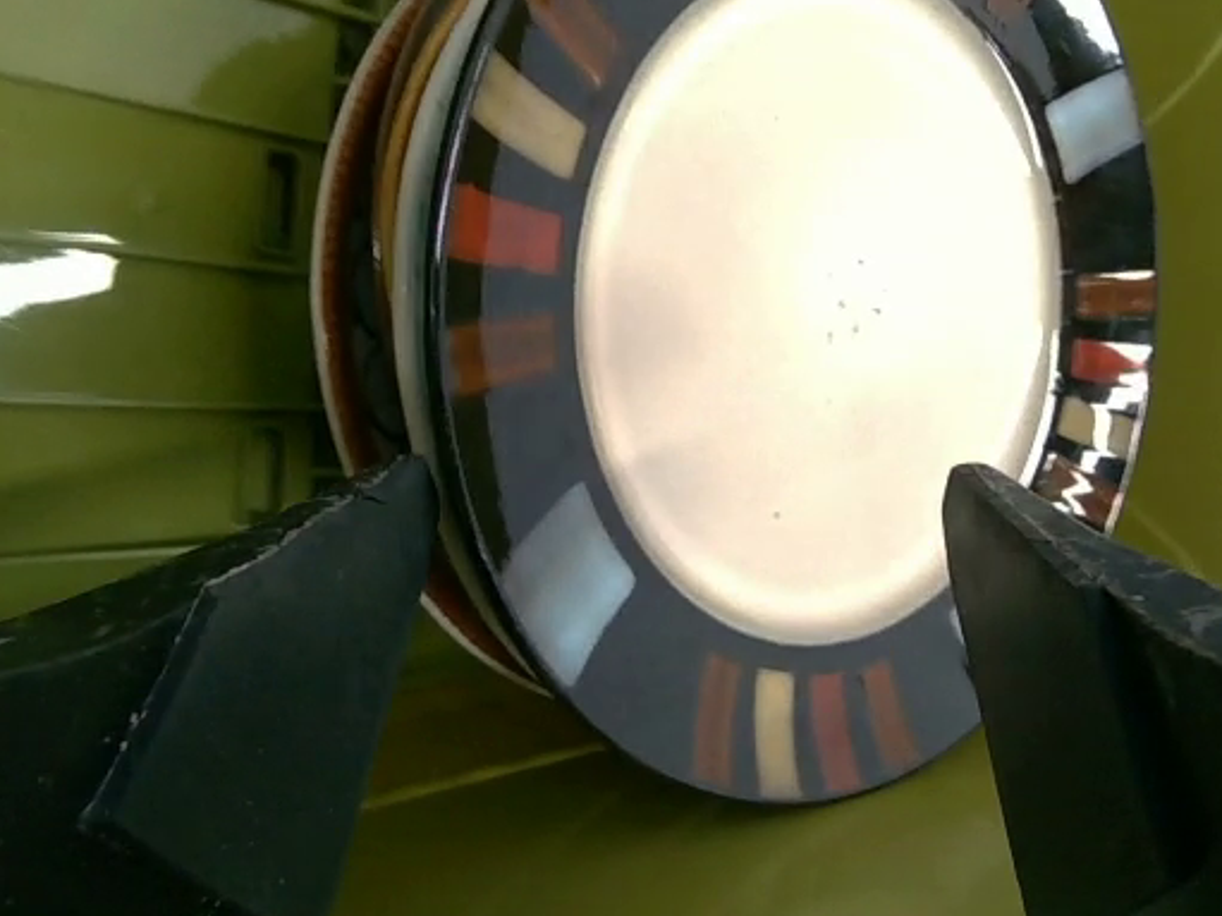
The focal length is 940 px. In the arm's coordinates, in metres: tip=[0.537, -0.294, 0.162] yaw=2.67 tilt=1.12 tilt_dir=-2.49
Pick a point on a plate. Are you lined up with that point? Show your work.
Plate: pixel (792, 242)
Spot straight below the gripper: (590, 477)
Offset right in the image ≈ 0.054 m
Offset up in the image ≈ 0.050 m
Image right, in the arm's axes = (cos(yaw), sin(yaw)) = (cos(2.67), sin(2.67)) = (-0.891, 0.454)
Image up, in the arm's axes = (-sin(yaw), cos(yaw)) = (-0.454, -0.891)
Move = offset right × image right + offset up × image up = 0.054 × (-0.891, 0.454) + 0.050 × (-0.454, -0.891) = (-0.071, -0.020) m
Target = tip + move = (0.537, -0.294) + (-0.071, -0.020) = (0.466, -0.314) m
Length of the move = √((-0.071)² + (-0.020)²) = 0.074 m
Lined up (within 0.02 m)? 0.074 ≥ 0.02, so no
